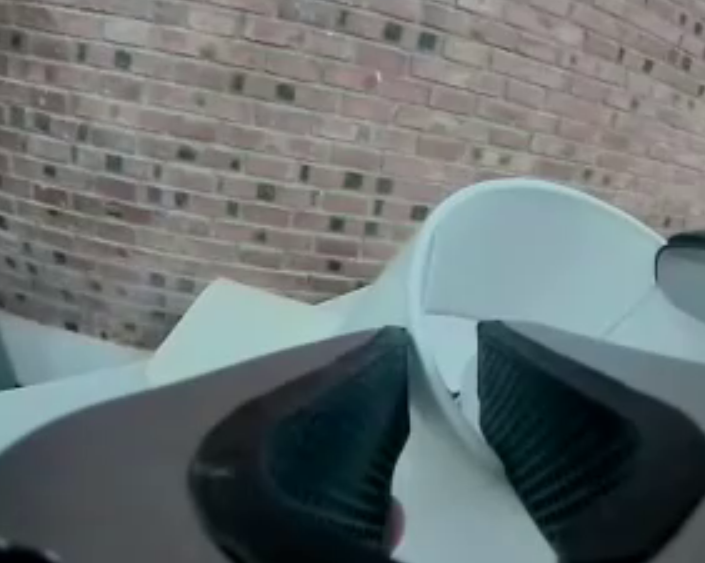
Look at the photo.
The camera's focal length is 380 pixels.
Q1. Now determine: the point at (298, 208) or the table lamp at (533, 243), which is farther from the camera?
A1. point at (298, 208)

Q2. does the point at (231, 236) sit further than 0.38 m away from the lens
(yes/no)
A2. yes

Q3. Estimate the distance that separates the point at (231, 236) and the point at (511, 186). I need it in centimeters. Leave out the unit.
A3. 87.2

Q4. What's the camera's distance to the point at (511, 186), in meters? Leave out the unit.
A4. 0.140

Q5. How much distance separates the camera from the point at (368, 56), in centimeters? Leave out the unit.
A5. 69.7

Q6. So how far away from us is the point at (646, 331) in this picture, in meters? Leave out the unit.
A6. 0.153

